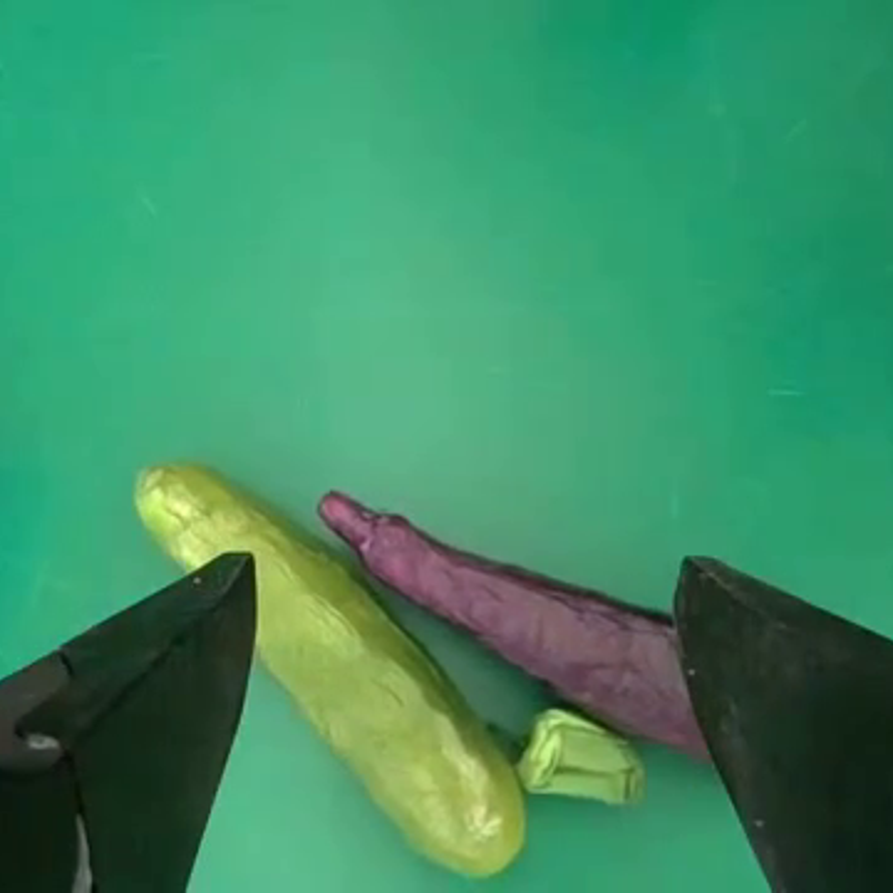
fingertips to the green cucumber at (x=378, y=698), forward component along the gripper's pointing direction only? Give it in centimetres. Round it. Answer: ~9 centimetres.
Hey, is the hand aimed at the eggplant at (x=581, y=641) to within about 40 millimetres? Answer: No.
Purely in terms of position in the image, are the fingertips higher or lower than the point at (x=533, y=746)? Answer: In the image, the fingertips appear higher than the point at (x=533, y=746).
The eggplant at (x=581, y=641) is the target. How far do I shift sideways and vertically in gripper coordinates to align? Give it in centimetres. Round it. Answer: To center the eggplant at (x=581, y=641) on the tool axis, the gripper moves 5 centimetres right and 7 centimetres down.
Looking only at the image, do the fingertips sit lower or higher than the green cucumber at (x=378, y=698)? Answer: In the image, the fingertips appear higher than the green cucumber at (x=378, y=698).
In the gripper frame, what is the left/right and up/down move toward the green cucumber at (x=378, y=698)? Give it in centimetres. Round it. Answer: Move the gripper 1 centimetre to the left and 9 centimetres down.
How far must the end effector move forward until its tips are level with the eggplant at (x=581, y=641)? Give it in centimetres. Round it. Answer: ~10 centimetres.
